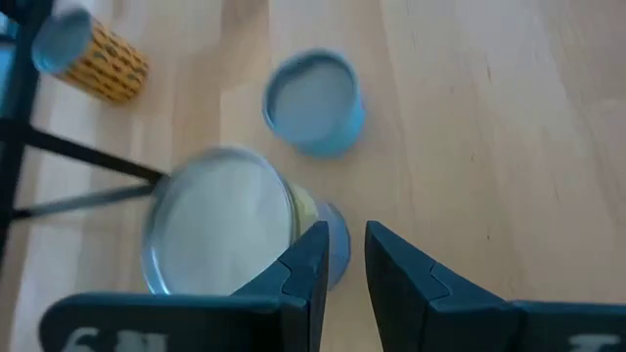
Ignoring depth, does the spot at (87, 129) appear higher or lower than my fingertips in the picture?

Higher.

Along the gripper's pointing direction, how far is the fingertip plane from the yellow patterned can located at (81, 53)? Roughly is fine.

Around 18 cm.

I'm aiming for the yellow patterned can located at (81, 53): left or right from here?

Left.

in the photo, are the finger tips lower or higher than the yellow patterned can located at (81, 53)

Lower.

